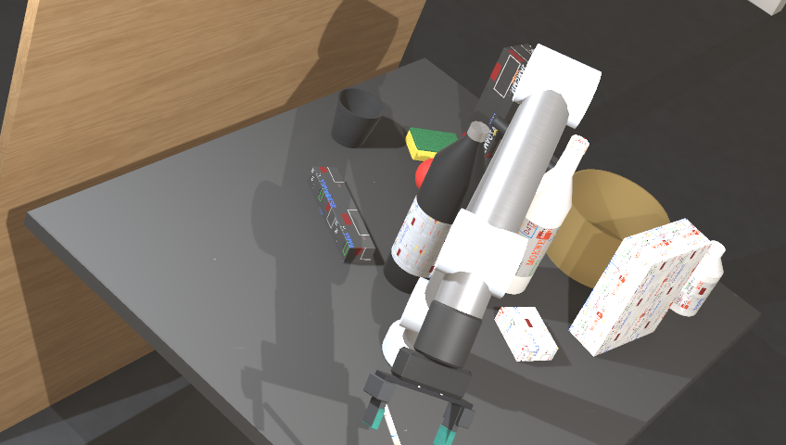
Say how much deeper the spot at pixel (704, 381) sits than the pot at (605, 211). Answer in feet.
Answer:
2.8 feet
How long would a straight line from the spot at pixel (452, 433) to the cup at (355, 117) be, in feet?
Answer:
2.9 feet
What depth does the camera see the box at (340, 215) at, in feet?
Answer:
7.0 feet
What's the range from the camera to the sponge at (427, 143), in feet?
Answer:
7.8 feet
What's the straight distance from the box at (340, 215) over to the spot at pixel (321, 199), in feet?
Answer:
0.2 feet
